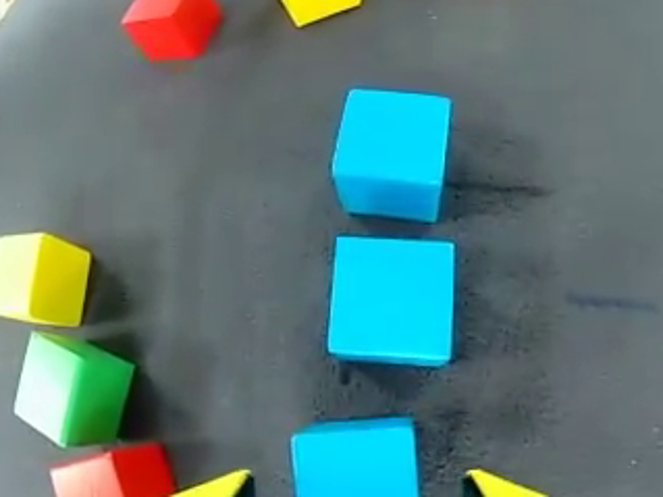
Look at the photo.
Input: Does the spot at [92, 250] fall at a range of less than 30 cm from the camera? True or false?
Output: true
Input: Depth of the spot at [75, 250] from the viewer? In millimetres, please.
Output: Estimated at 153 mm.
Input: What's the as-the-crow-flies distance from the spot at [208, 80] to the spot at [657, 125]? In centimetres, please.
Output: It's about 18.8 cm.
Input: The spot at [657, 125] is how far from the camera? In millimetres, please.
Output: About 138 mm from the camera.
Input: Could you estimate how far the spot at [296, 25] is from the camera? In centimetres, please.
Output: It's 18.0 cm away.
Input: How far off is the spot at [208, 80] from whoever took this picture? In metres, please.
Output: 0.178 m.
